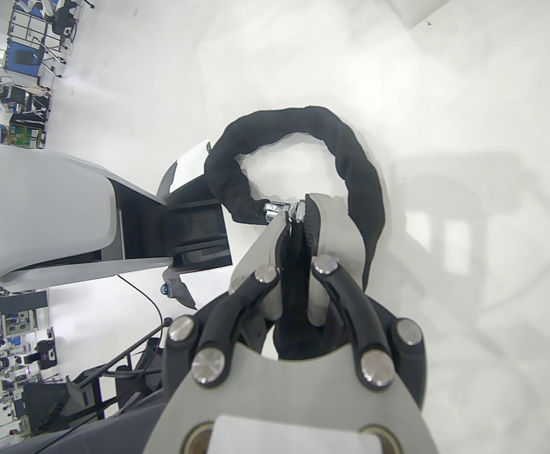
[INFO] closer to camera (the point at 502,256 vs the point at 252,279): the point at 252,279
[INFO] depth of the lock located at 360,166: 143 mm
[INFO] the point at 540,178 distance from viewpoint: 100 mm
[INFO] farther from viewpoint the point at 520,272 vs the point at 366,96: the point at 366,96
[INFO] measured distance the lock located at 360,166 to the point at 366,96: 56 mm
